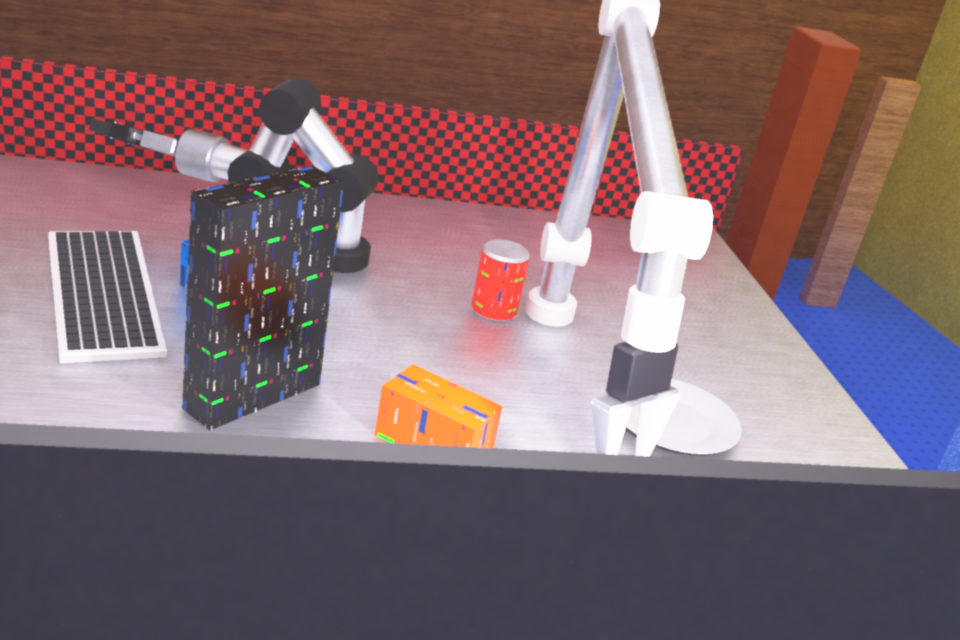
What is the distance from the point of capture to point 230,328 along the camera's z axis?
118.2cm

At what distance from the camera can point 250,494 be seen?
0.635 m

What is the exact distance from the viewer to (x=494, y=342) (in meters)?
1.538

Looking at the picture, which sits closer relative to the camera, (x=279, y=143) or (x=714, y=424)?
(x=714, y=424)

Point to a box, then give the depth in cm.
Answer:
(434, 412), 121.8 cm

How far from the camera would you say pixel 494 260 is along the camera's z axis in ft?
5.071

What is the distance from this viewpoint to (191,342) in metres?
1.204

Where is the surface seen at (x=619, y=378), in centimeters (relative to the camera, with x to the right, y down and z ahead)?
(14.4, 6.1, 106.1)

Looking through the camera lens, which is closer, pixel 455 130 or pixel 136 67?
pixel 455 130

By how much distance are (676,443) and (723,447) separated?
2.51 inches

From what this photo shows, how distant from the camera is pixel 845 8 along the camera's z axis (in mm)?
3953

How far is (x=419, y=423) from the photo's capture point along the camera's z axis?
123.7 centimetres

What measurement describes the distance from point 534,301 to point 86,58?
2232mm

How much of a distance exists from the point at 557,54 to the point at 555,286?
2290mm

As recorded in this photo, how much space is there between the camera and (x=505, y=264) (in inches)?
60.78

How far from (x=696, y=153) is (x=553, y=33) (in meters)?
1.776

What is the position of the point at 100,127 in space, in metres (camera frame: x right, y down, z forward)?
(-0.615, -0.312, 1.661)

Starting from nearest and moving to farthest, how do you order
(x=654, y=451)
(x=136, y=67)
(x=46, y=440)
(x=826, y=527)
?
(x=46, y=440)
(x=826, y=527)
(x=654, y=451)
(x=136, y=67)
